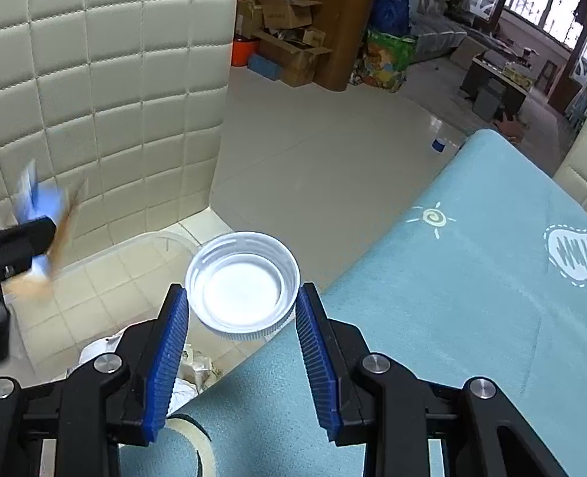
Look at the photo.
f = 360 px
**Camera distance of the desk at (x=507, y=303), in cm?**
25.0

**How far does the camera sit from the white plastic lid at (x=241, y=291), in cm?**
13.0

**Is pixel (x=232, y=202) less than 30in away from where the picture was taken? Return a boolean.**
false

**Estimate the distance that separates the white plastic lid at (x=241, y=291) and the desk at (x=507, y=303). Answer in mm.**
228

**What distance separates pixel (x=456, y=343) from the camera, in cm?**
21.5

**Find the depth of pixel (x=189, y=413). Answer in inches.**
6.2

